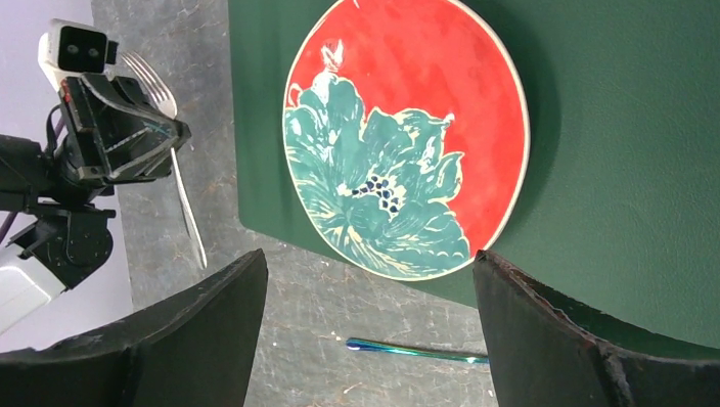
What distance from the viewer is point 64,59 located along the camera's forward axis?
413 millimetres

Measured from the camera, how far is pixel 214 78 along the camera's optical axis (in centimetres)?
49.2

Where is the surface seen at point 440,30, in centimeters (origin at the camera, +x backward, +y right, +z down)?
(-29.0, 5.3, -11.4)

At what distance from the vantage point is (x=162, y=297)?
0.690 m

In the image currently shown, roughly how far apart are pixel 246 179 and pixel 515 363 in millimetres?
422

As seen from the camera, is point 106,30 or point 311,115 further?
point 106,30

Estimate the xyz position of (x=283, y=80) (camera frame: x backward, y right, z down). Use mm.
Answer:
(-421, -71, -116)

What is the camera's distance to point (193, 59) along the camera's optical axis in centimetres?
50.9

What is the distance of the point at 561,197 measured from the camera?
281 mm

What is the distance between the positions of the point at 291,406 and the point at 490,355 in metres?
0.459

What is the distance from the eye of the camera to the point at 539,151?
0.935 ft

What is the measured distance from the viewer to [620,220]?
0.859 ft

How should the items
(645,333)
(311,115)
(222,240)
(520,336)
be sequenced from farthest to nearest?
(222,240) > (311,115) > (520,336) > (645,333)

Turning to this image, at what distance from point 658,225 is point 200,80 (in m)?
0.465

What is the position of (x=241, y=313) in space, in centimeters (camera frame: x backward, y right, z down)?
(-12.0, -3.2, 3.0)

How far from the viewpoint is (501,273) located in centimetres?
11.7

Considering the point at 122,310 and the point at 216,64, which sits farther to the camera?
the point at 122,310

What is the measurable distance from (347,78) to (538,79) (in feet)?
0.485

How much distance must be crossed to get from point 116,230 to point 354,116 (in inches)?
22.46

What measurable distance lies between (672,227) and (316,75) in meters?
0.274

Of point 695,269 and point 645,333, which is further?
point 695,269

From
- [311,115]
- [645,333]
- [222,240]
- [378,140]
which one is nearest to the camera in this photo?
[645,333]

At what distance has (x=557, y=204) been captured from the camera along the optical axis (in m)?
0.284
